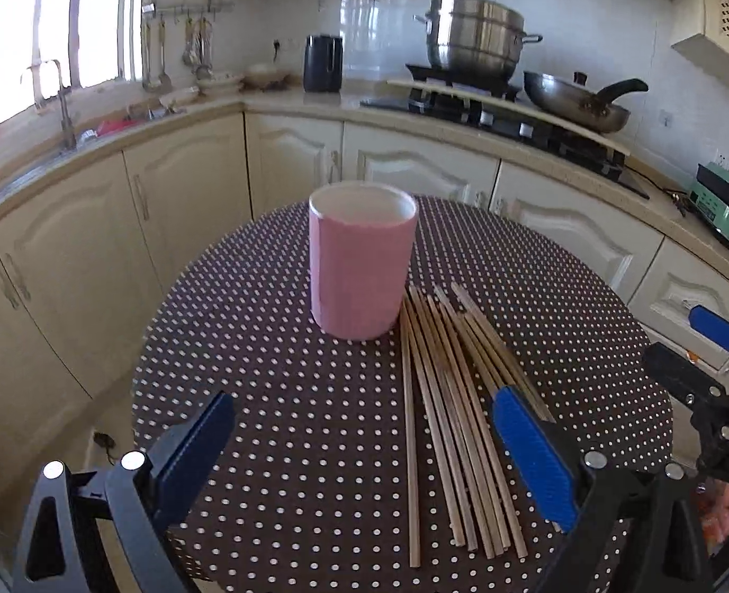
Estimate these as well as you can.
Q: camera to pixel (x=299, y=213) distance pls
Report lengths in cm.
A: I'd say 41.1 centimeters.
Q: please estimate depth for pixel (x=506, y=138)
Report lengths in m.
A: I'd estimate 0.609 meters.
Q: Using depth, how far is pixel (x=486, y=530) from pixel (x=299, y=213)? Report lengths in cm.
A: I get 39.4 centimeters.
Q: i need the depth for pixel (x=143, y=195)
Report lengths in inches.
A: The camera is 27.5 inches from pixel (x=143, y=195).
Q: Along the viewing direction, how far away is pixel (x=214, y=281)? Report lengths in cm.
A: Around 29.5 centimeters.
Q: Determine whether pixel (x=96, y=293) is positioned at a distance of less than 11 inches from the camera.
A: no
